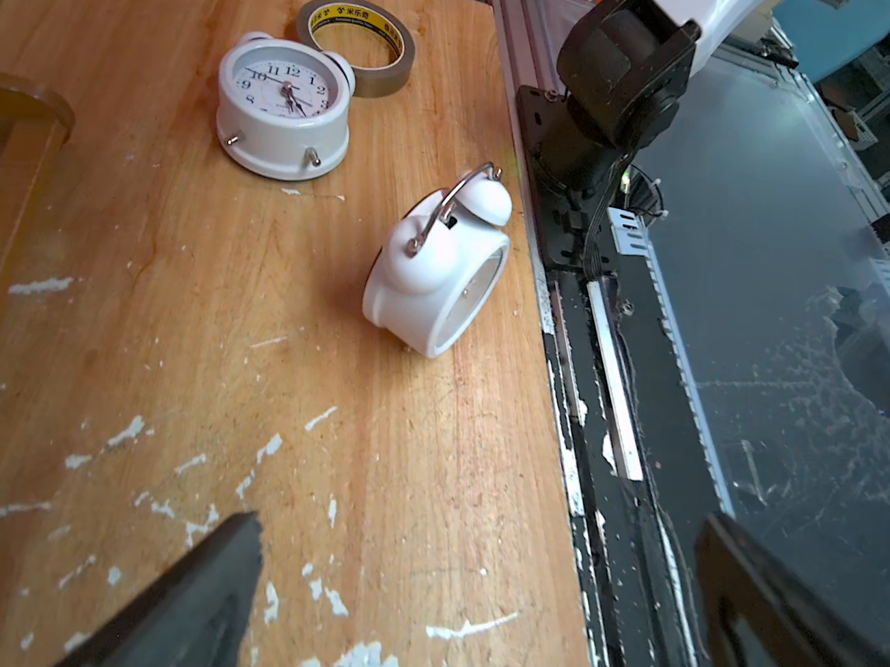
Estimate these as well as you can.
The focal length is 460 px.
What left-right shift would put the TCP in line with the tape roll (centimeters)? Round it. Answer in JSON. Use signs: + is right. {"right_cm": -13}
How should I move, left or right, to get my gripper in line with the white round clock at (285, 85)? Answer in JSON. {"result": "left"}
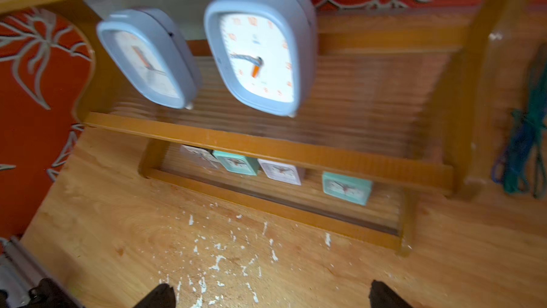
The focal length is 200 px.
What left-right shift would put the TCP in line with the white round clock at (261, 34) (centimeters)? Round it. Answer in JSON. Use signs: + is right. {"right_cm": -1}
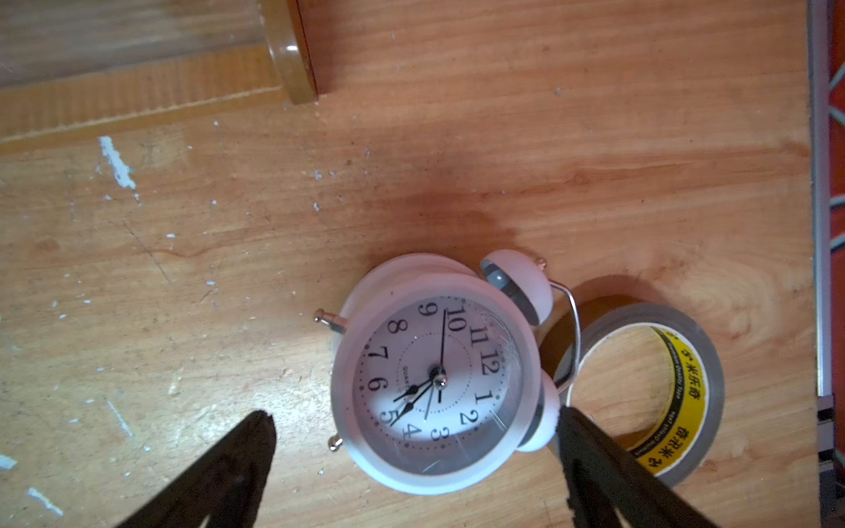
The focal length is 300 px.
What left-right shift would put the TCP in line with the white round clock (centimeters)? Round it. Answer in JSON. Count right as positive. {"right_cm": 1}
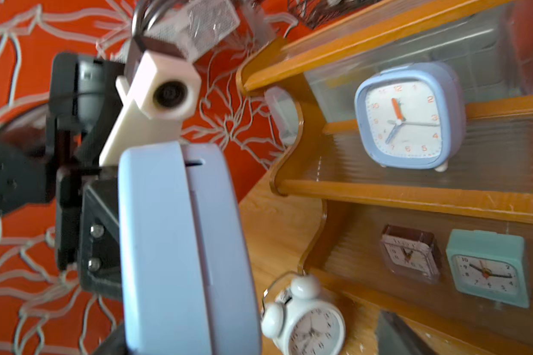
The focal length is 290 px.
What left-right shift would put the TCP in line with the blue clock at (411, 116) (centimeters)? Round it. Answer in JSON. Count right as positive. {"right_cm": 14}
